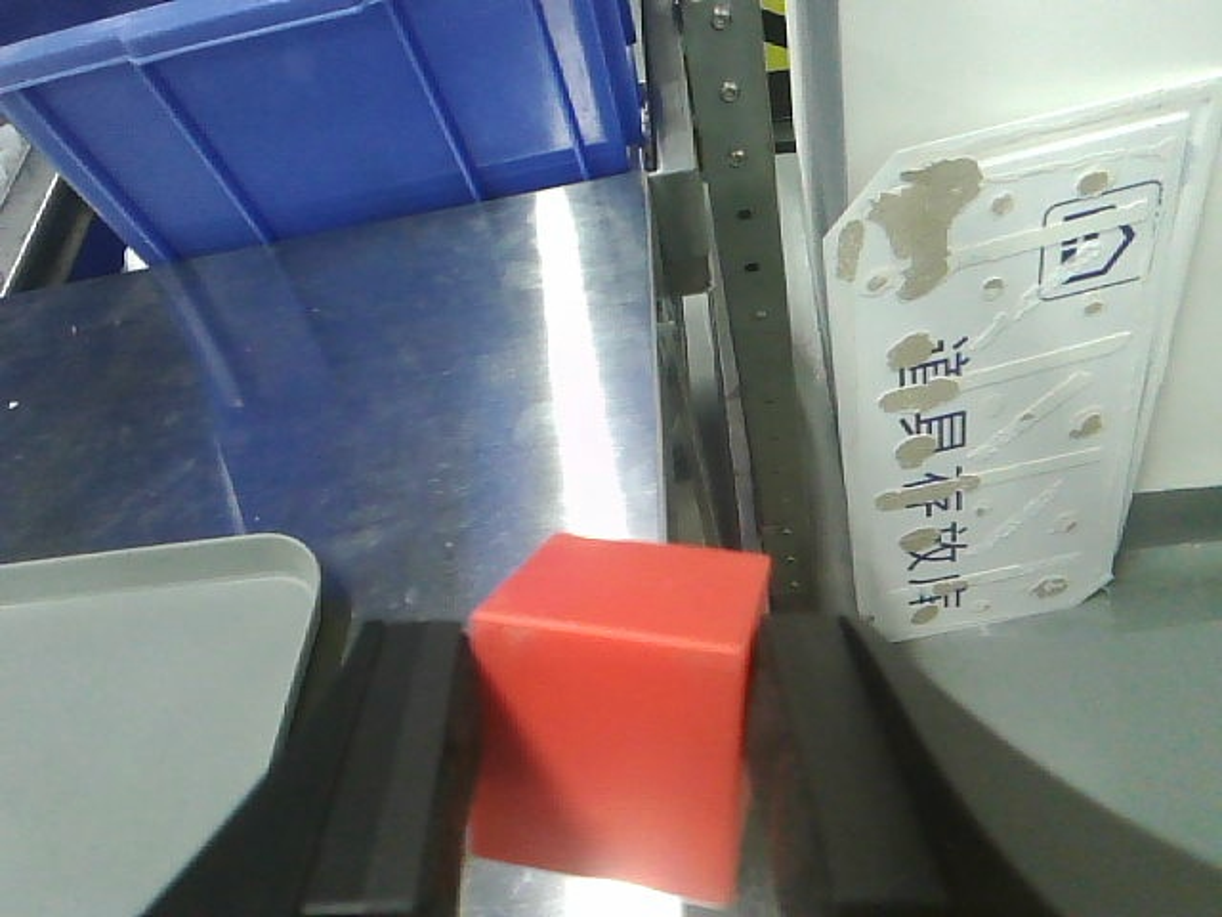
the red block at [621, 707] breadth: 3.1 cm
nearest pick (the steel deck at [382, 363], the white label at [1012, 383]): the steel deck
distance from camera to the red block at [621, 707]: 11.1 cm
